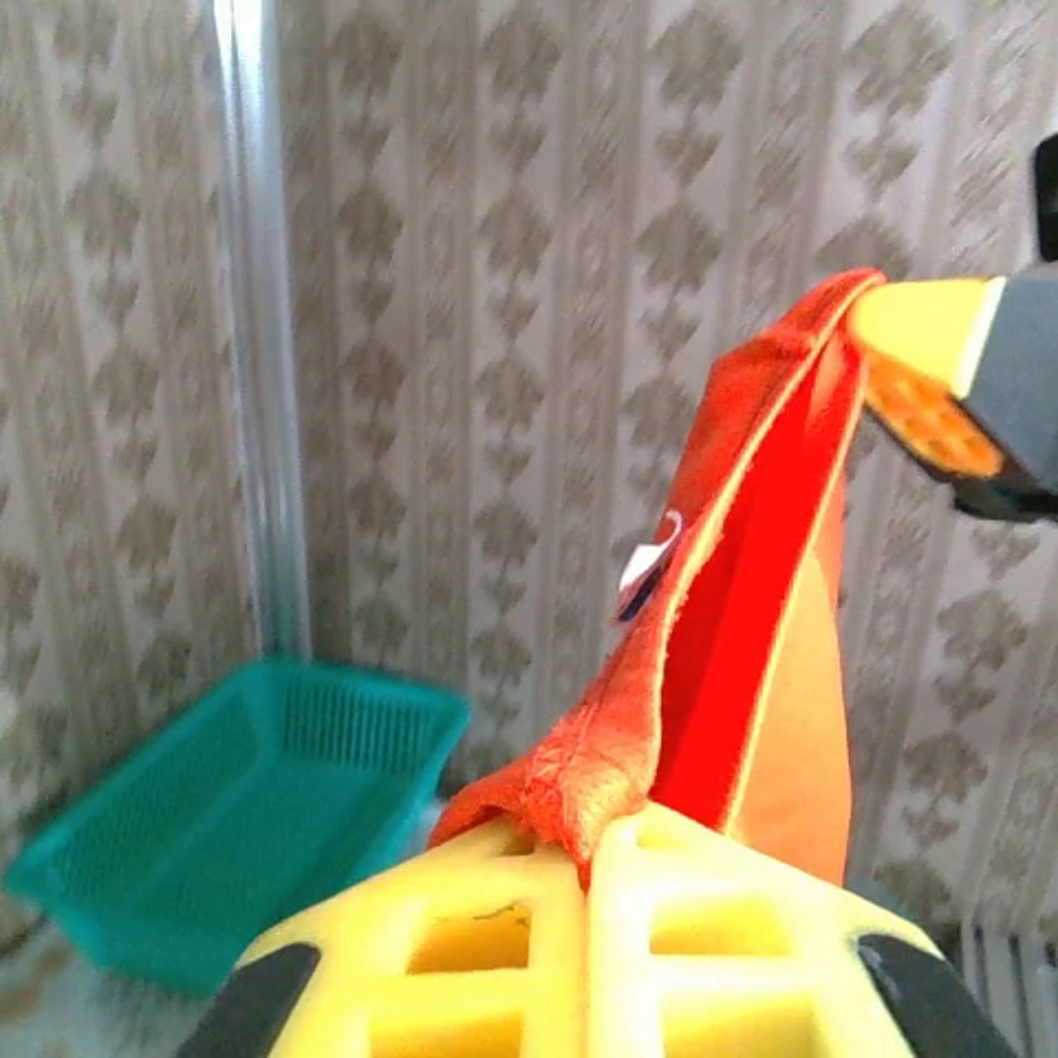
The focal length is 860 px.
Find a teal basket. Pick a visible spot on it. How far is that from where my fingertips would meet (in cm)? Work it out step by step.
Where the fingertips would meet: at (588, 844), depth ≈ 9.4 cm
Teal basket: at (283, 792), depth ≈ 87.6 cm
Forward = object depth - fingertip depth = 87.6 - 9.4 = 78.2 cm
Right of the fingertips ≈ -29.8 cm
Down from the fingertips ≈ 23.4 cm
Total distance = sqrt(forward^2 + right^2 + down^2) = sqrt(78.2^2 + (-29.8)^2 + 23.4^2) = 86.9 cm
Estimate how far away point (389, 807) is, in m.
0.866
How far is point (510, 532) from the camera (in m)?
0.813
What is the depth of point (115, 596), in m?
0.743
